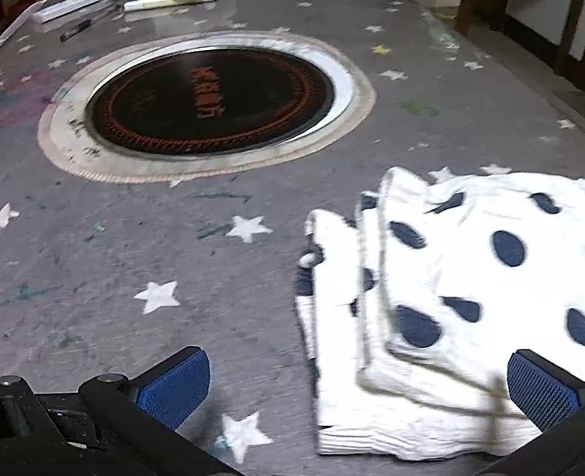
> camera to the spot at pixel column 170, row 206 distance pls
28.8 centimeters
> The spot at pixel column 114, row 96 from the spot at pixel column 257, row 72, distance?
14.6 centimeters
> From where this photo was taken, how far away is the spot at pixel column 104, row 403?
8.8 centimeters
> Can you tell how far the spot at pixel column 428, row 448 is from the camera?
15.6 centimeters
> Compute the norm of the vector from the spot at pixel column 274, row 83 to the spot at pixel column 428, row 448.
36.4 centimeters
> Let me know the depth of the spot at pixel column 274, row 83.
43.2 centimeters
